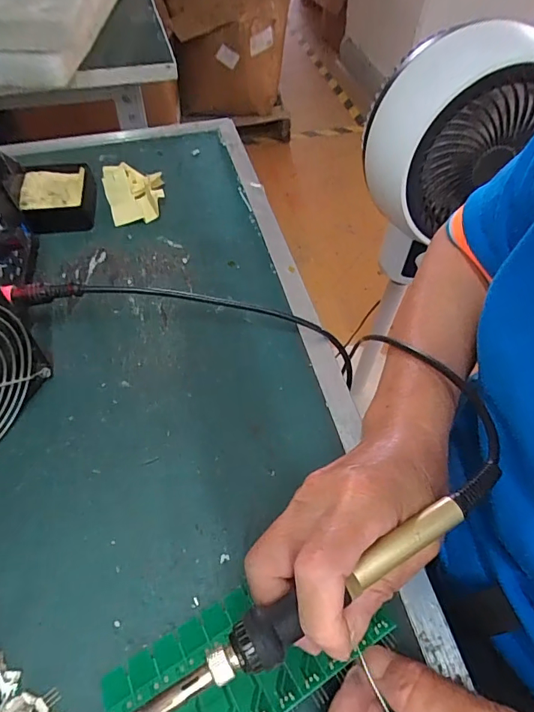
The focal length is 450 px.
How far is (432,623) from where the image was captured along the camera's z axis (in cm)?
24.9

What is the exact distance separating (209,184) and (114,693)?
0.420 m

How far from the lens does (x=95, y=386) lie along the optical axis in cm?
32.8

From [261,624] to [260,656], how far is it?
0.036 ft

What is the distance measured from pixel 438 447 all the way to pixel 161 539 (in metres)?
0.170

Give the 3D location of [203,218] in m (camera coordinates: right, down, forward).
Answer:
(-0.061, -0.132, 0.433)

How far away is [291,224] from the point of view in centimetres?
153.1

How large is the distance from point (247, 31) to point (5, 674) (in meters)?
1.812

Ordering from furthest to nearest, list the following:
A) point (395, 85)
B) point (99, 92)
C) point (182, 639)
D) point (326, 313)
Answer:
point (326, 313), point (99, 92), point (395, 85), point (182, 639)

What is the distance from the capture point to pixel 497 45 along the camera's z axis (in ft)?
1.660

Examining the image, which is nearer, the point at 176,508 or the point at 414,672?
the point at 414,672

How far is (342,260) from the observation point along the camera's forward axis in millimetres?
1520

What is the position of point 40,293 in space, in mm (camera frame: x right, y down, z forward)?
(-163, -45, 326)

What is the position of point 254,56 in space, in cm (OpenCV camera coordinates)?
(-4.6, -107.7, 163.2)

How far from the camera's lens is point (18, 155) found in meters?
0.487

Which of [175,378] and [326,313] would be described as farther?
[326,313]

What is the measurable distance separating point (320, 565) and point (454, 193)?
517mm

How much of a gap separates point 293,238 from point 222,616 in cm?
136.1

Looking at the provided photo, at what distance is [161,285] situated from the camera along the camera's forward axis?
389 millimetres

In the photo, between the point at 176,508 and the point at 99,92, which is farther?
the point at 99,92

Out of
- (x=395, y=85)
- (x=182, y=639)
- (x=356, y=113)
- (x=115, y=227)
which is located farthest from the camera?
(x=356, y=113)

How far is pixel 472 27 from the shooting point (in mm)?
507

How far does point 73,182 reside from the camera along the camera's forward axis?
16.91 inches
